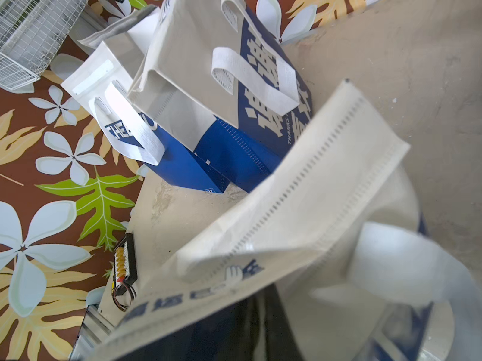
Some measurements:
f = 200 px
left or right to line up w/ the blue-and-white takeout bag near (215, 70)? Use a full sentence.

The blue-and-white takeout bag near (215, 70) is positioned to the gripper's left.

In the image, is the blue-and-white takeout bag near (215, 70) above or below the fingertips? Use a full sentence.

In the image, the blue-and-white takeout bag near (215, 70) is above the fingertips.

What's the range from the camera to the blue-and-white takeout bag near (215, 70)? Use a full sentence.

In camera coordinates, the blue-and-white takeout bag near (215, 70) has a depth of 188 mm.

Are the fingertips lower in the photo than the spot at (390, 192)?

Yes.

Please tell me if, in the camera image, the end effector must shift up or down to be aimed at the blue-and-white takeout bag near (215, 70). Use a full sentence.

As shown by the wrist cam, the gripper reaches the blue-and-white takeout bag near (215, 70) in aim by moving up.

